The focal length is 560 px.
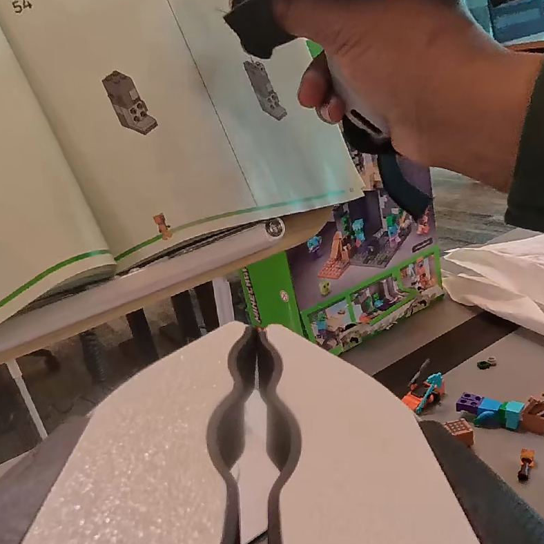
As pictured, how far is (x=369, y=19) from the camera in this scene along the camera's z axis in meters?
0.28

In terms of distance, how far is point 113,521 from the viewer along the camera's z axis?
7.0 cm

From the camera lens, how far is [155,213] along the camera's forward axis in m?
0.31

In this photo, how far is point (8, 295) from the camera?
0.25 meters
